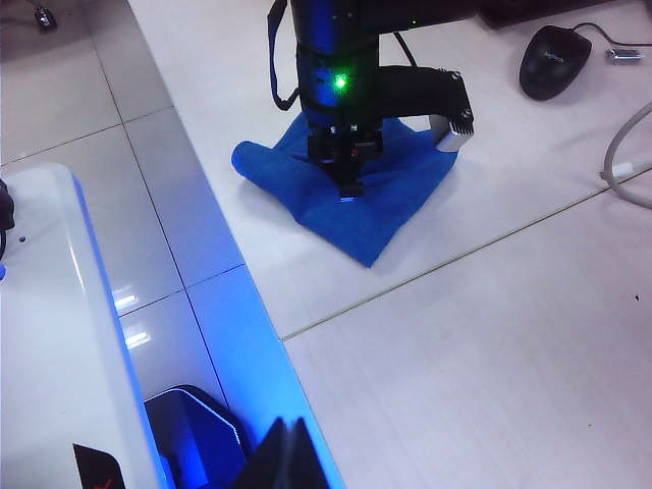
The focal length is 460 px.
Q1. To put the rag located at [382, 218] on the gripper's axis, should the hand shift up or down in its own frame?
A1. down

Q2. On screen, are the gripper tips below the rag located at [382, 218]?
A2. yes

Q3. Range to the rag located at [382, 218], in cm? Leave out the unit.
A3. 42.1

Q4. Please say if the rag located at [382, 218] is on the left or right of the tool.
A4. right

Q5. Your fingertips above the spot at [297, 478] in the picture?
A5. yes

